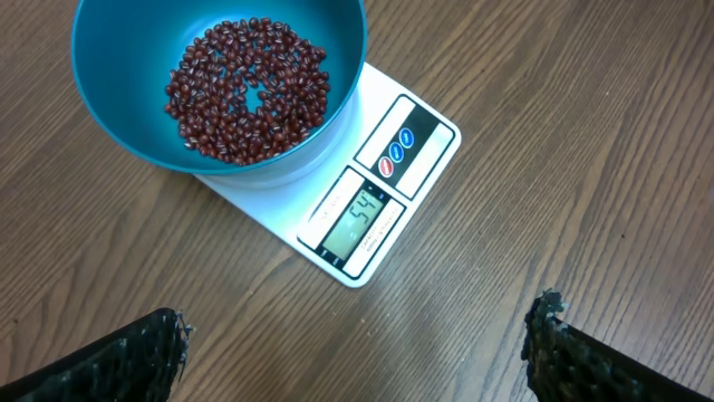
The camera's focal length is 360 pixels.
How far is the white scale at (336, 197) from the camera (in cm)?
27.8
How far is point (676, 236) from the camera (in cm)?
29.3
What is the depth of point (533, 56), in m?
0.320
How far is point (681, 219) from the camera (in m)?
0.295
